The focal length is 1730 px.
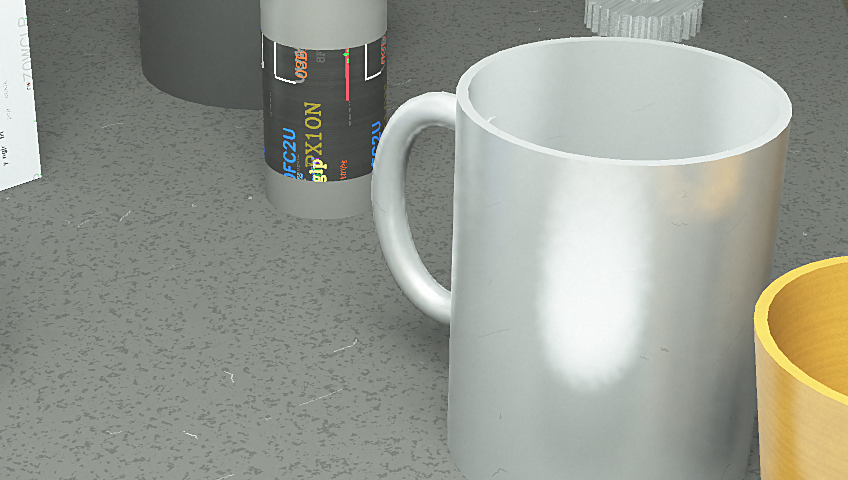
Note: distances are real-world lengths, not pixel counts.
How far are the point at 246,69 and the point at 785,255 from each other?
23.3 centimetres

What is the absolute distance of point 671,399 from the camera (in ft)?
1.449

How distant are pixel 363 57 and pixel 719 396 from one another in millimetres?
204

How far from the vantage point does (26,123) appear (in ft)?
2.070

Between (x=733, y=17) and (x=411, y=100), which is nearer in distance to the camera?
(x=411, y=100)

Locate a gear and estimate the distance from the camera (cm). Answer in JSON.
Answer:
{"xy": [645, 18], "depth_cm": 77.4}

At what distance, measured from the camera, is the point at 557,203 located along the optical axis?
419 mm

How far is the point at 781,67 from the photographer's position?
75.8 cm

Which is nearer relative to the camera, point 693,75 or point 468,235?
point 468,235

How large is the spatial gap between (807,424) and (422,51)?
1.384 feet

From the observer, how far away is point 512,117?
0.483 m

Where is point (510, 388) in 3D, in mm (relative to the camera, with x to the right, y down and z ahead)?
(23, 39, 450)

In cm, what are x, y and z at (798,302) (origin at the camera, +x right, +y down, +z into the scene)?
(9.0, 1.5, 41.4)

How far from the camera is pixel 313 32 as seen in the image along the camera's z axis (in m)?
0.586

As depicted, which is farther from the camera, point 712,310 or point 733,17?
point 733,17

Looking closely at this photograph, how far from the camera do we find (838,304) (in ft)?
1.384

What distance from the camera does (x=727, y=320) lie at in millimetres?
439
